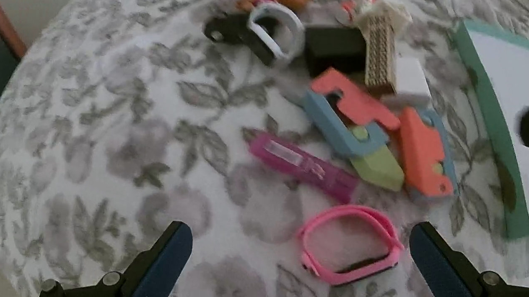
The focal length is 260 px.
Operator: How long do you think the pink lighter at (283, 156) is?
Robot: close to 80 millimetres
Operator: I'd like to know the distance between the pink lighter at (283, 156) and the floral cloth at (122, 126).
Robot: About 164 millimetres.
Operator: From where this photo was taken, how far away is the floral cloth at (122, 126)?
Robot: Depth: 205 millimetres.
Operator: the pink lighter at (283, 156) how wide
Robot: About 19 millimetres, judging by the image.
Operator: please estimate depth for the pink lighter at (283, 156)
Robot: 178 millimetres or so.
